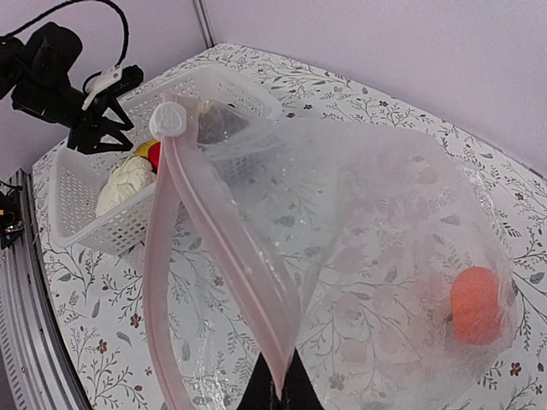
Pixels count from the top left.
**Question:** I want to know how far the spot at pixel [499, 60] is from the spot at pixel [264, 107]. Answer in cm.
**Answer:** 37.9 centimeters

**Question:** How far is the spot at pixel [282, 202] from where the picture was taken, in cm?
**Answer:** 39.5 centimeters

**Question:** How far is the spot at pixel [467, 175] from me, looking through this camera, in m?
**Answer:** 0.376 meters

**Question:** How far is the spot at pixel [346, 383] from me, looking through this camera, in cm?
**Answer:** 24.7 centimeters

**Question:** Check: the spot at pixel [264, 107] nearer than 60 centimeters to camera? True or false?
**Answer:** true

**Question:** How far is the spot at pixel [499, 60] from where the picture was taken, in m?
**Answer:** 0.319 meters

